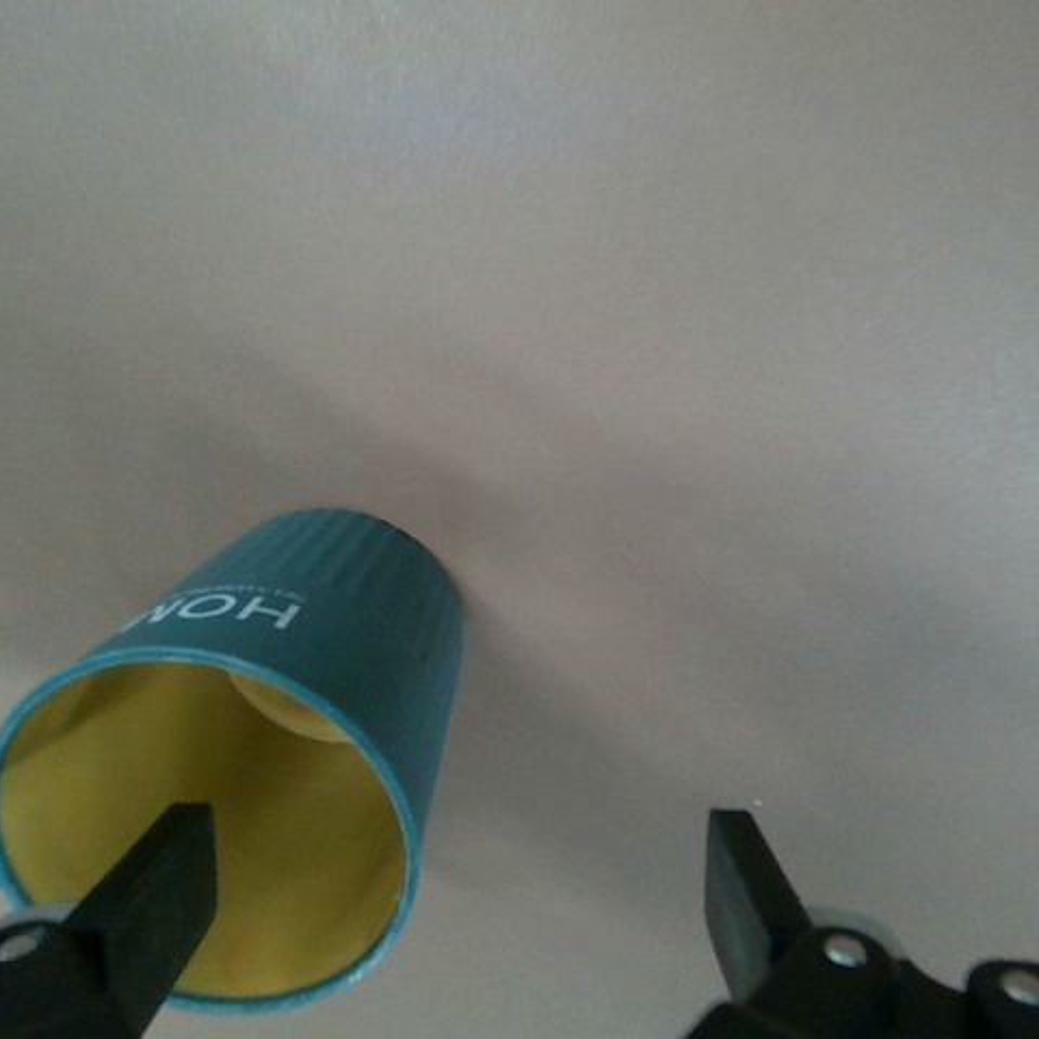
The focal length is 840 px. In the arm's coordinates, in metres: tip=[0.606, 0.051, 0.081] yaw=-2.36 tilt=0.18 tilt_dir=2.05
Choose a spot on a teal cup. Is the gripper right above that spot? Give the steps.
Teal cup: at (224, 719)
Where the gripper would land: (500, 647)
Offset right in the image ≈ -0.078 m
Offset up in the image ≈ -0.018 m
Image right, in the arm's axes = (cos(yaw), sin(yaw)) = (cos(-2.36), sin(-2.36)) = (-0.710, -0.704)
Image up, in the arm's axes = (-sin(yaw), cos(yaw)) = (0.704, -0.710)
Move = offset right × image right + offset up × image up = -0.078 × (-0.710, -0.704) + (-0.018) × (0.704, -0.710) = (0.043, 0.068) m
Goal = tip + move = (0.606, 0.051) + (0.043, 0.068) = (0.649, 0.119) m
Distance to move = √(0.043² + 0.068²) = 0.080 m
Lined up (within 0.02 m)? 0.080 ≥ 0.02, so no
